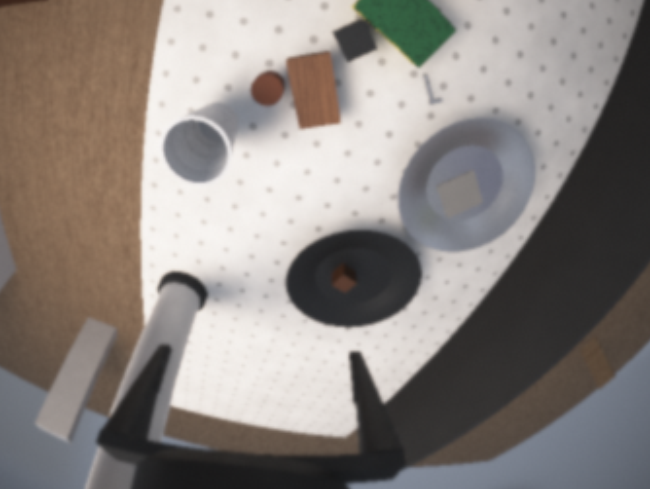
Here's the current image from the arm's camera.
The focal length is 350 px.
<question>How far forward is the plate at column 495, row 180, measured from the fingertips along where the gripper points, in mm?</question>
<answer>313 mm more.</answer>
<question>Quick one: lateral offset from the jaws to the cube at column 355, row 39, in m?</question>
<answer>Around 0.069 m right.</answer>
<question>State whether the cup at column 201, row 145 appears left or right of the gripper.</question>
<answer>From what I can see, left.</answer>
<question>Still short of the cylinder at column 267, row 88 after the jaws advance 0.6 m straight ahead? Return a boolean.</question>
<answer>False</answer>
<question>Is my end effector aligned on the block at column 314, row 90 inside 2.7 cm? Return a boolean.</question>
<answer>False</answer>
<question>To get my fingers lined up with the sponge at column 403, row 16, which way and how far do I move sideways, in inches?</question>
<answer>For the sponge at column 403, row 16: 4.7 in right.</answer>
